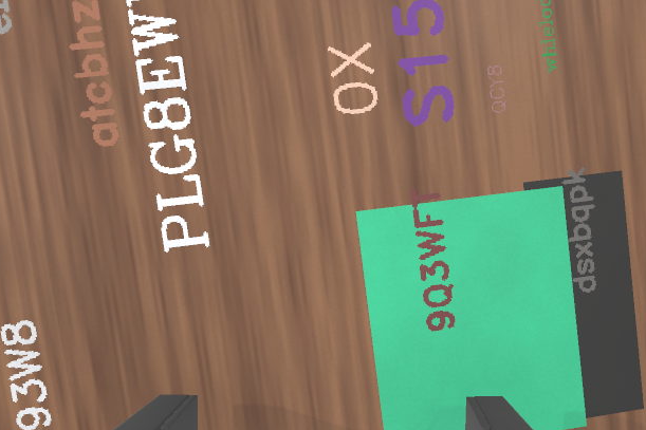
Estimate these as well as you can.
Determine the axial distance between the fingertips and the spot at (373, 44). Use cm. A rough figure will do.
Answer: around 2 centimetres
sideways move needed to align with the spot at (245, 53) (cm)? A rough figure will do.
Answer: left by 3 centimetres
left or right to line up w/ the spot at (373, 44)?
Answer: right
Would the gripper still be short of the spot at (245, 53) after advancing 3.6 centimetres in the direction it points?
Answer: no
